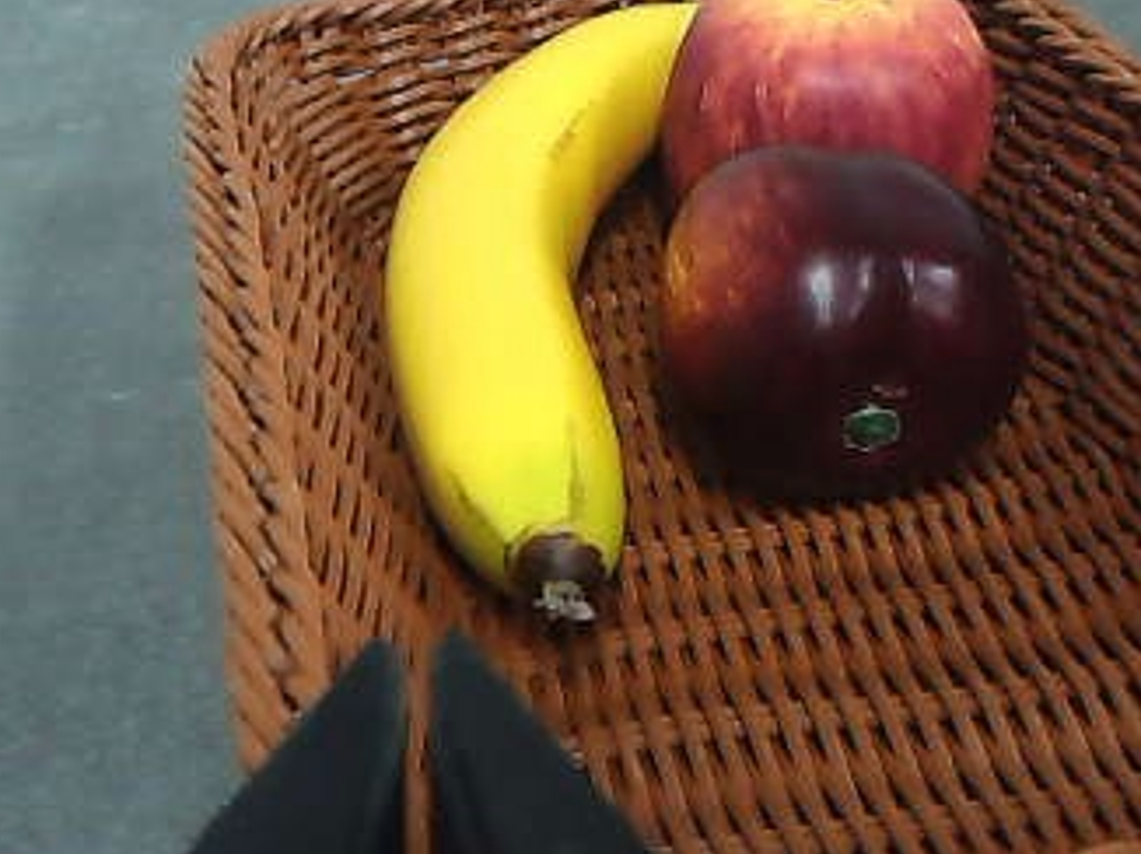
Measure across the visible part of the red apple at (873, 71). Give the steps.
Real size ~ 6.4 cm
Endpoints: (672, 74), (991, 70)
Size in the image = sqrt((991 - 672)**2 + (74 - 70)**2) = 319 px
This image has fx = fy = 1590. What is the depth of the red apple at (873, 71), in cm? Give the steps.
Distance = focal length * real size / size in the image = 1590 * 6.4 / 319 = 31.9 cm
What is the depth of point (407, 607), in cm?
25.7
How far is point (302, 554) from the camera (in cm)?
22.3
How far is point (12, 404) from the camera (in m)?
0.367
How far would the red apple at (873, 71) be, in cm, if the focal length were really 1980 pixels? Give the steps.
Distance = focal length * real size / size in the image = 1980 * 6.4 / 319 = 39.7 cm
